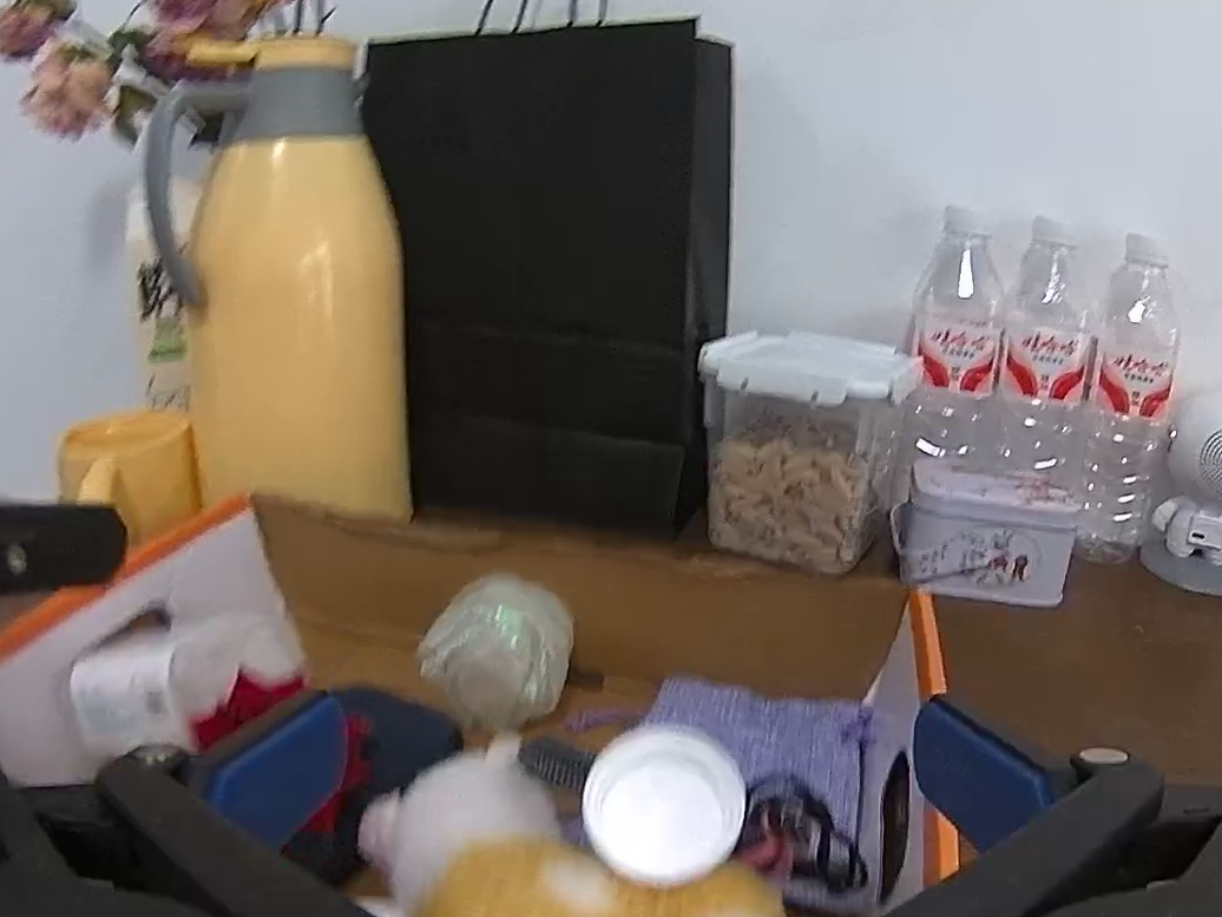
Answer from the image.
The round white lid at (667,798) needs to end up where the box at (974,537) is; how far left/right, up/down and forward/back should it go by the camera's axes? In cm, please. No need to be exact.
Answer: 19 right, 5 up, 27 forward
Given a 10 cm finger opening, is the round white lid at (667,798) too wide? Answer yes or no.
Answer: No
